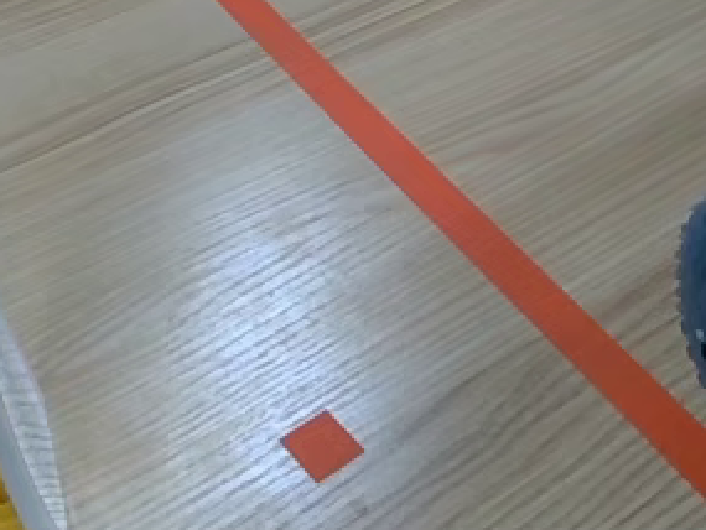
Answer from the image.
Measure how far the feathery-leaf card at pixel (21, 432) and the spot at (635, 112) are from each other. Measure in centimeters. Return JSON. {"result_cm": 30.0}
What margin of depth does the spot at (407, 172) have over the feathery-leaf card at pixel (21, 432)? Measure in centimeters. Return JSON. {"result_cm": 15.8}
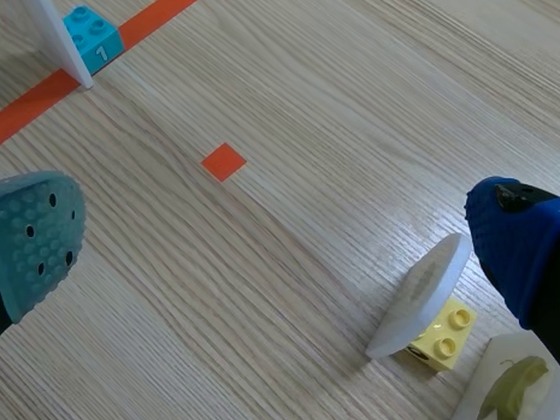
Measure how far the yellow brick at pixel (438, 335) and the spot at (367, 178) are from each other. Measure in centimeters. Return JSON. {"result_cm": 9.9}
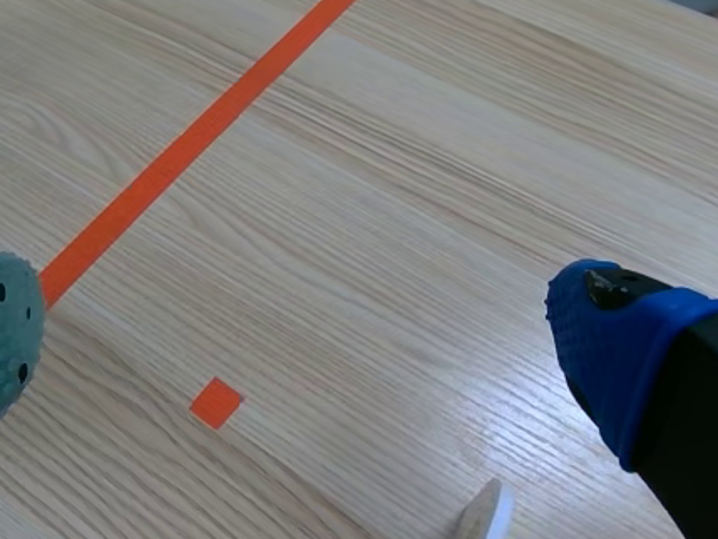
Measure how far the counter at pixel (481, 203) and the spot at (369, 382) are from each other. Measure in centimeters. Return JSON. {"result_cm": 12.2}
